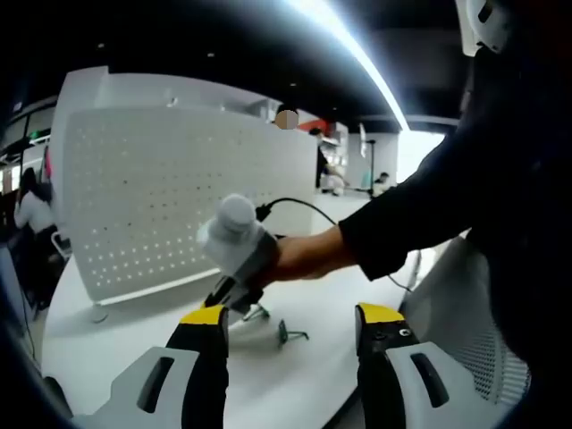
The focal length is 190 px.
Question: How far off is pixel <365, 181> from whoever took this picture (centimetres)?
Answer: About 219.5 centimetres.

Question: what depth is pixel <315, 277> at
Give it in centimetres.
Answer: It's about 22.5 centimetres away.

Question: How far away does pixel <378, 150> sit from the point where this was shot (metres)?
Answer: Maybe 4.825 metres.

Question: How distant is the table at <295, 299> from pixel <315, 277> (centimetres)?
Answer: About 15.1 centimetres apart.

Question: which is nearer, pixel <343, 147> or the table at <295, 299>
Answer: The nearer one is the table at <295, 299>.

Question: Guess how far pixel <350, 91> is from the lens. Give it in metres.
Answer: Approximately 3.027 metres.

